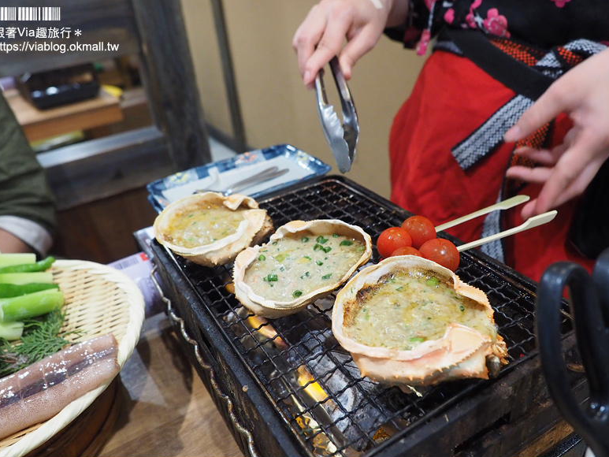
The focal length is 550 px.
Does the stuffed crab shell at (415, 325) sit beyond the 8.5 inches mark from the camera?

Yes.

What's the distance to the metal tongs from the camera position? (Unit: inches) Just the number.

19.8

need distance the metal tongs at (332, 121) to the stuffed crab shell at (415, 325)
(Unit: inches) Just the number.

8.4

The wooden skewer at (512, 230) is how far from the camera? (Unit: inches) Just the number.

16.9

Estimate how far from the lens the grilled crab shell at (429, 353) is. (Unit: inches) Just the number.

12.9

